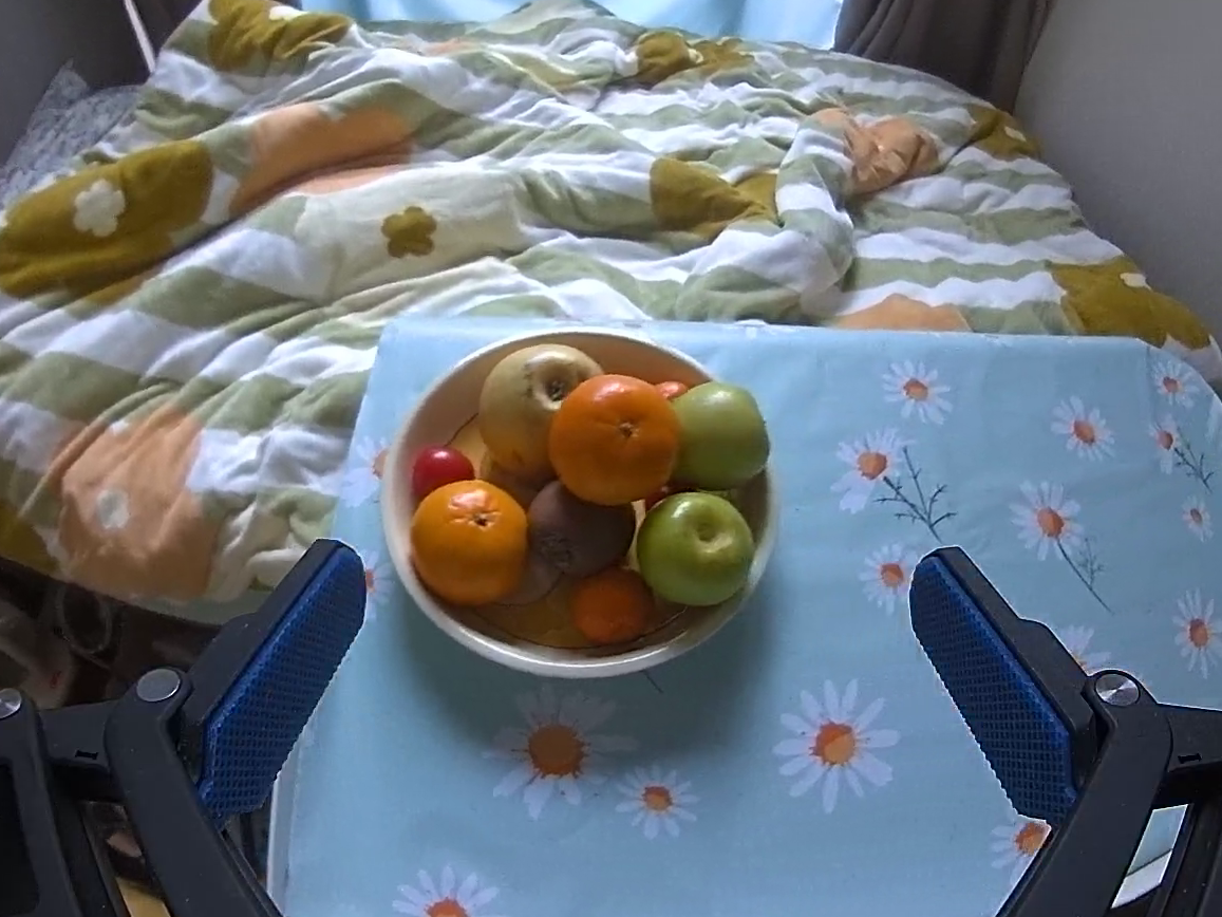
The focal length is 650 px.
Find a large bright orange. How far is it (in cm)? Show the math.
Location: (613, 443)
Opposite edges: (600, 504), (626, 377)
Apparent span = √((626 - 600)² + (504 - 377)²) = 130 px
Real span ≈ 5.7 cm
Depth = focal length · real span / apparent span = 650 · 5.7 / 130 = 28.5 cm
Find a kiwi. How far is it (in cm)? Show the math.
Location: (578, 538)
Opposite edges: (528, 517), (626, 550)
Apparent span = √((626 - 528)² + (550 - 517)²) = 103 px
Real span ≈ 4.7 cm
Depth = focal length · real span / apparent span = 650 · 4.7 / 103 = 29.7 cm
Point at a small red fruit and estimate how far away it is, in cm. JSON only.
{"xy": [436, 466], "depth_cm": 31.7}
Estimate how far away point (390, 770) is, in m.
0.241
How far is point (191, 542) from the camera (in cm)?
49.9
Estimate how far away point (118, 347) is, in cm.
56.3
